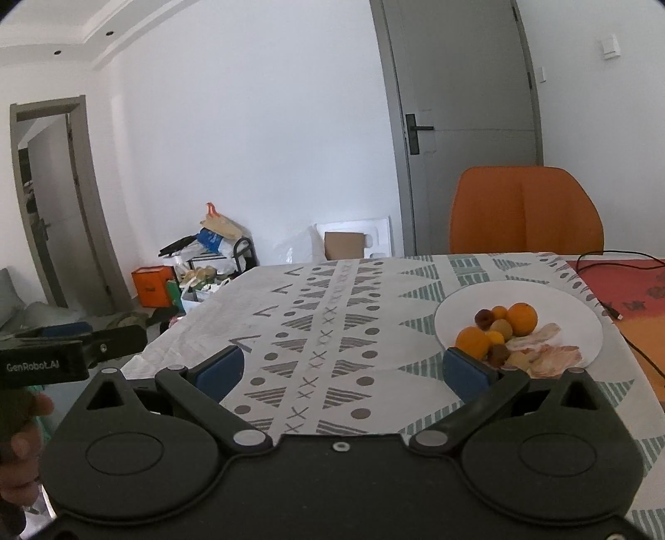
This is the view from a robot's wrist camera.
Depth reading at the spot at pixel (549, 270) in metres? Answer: approx. 0.46 m
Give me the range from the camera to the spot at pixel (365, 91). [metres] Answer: approx. 1.54 m
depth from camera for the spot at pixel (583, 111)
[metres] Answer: approx. 0.88 m
